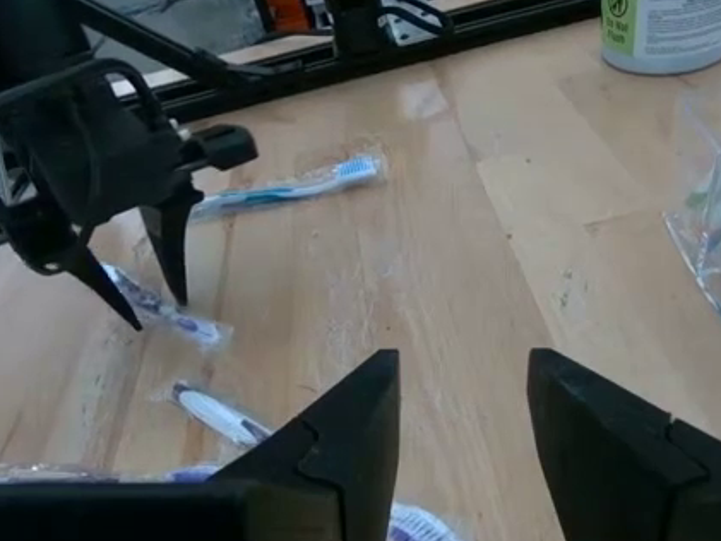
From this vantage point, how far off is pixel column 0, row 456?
roughly 0.320 metres
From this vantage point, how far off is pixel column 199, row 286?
roughly 0.387 metres
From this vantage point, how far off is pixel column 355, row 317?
roughly 0.326 metres
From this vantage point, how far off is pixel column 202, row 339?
roughly 0.346 metres
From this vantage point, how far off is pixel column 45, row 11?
roughly 0.270 metres
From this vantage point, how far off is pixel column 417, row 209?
roughly 0.386 metres
